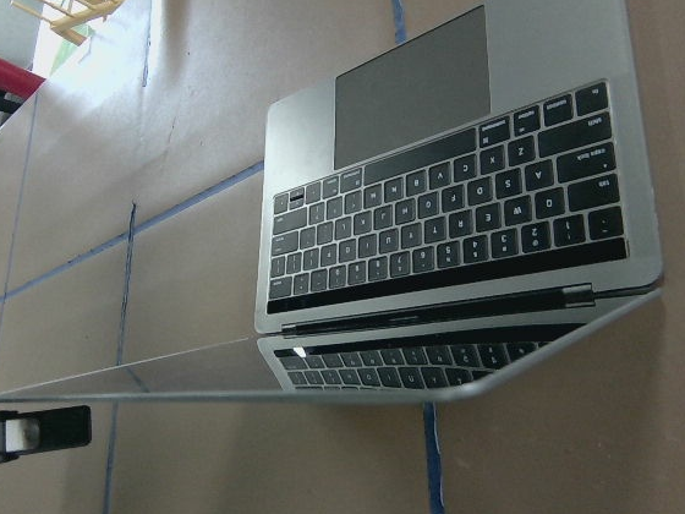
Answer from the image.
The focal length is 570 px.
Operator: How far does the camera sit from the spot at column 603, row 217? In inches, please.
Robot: 12.0 inches from the camera.
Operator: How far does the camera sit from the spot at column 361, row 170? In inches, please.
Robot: 17.1 inches from the camera.
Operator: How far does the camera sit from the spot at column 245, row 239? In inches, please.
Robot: 20.6 inches from the camera.
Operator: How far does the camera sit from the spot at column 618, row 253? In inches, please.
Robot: 11.6 inches from the camera.
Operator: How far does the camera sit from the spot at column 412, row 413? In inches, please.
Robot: 14.3 inches from the camera.
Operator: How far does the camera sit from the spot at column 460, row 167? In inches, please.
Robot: 14.7 inches from the camera.
